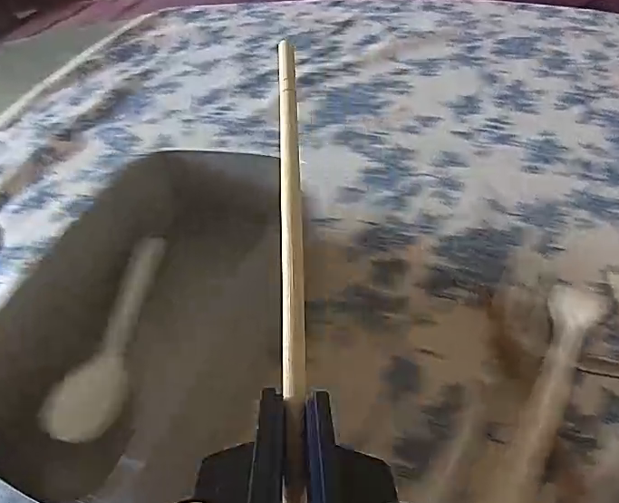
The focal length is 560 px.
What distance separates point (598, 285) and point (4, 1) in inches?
81.58

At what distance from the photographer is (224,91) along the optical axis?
0.51 m

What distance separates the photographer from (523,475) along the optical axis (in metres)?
0.20

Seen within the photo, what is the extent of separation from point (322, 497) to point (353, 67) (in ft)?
1.53

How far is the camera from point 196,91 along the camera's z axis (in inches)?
20.55

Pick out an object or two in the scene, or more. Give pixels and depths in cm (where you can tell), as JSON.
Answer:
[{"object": "cloth", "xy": [569, 169], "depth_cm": 33.9}, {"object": "chopstick", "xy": [290, 223]}]

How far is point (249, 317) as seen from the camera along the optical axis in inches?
9.35

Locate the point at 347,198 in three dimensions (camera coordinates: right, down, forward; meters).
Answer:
(0.024, -0.034, 0.352)

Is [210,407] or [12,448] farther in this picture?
[12,448]

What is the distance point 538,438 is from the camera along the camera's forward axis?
208 mm

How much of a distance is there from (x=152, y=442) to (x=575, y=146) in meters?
0.33

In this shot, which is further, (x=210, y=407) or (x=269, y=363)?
(x=269, y=363)

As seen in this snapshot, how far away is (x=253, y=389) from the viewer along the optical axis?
0.819ft

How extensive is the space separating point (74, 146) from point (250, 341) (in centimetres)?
33.9

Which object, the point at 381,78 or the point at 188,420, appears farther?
the point at 381,78

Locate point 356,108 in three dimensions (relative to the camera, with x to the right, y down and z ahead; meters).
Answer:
(0.038, -0.115, 0.440)

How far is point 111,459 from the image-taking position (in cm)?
23.4

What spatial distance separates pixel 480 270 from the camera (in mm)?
286
